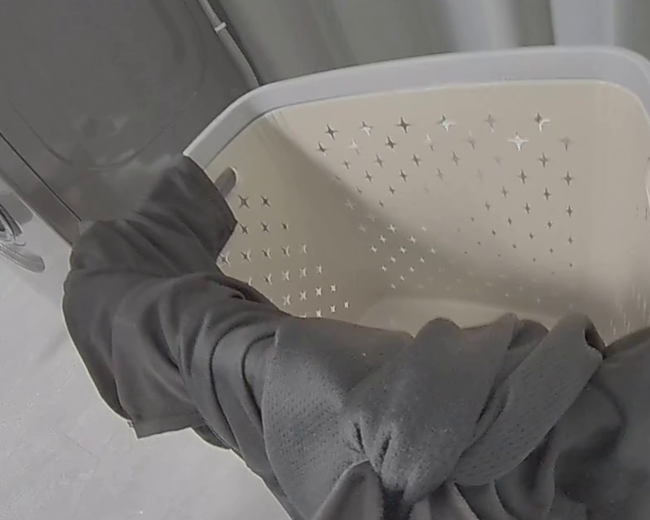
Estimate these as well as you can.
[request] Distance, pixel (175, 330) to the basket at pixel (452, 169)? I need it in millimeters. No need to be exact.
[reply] 281
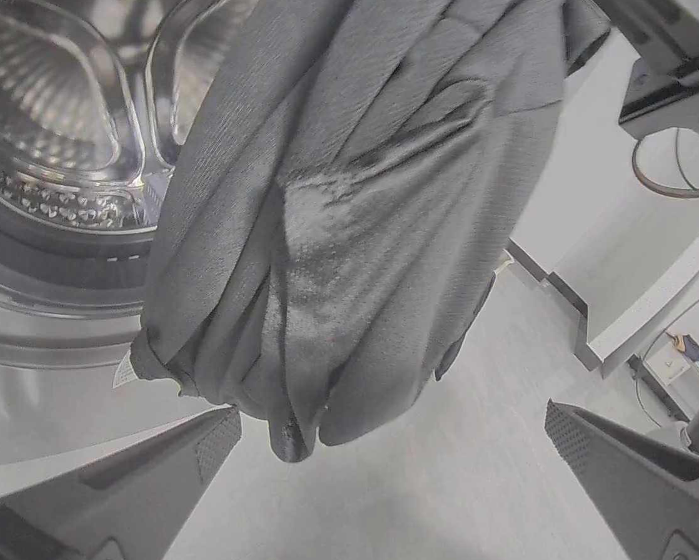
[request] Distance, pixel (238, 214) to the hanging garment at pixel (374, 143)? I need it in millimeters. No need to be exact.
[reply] 55
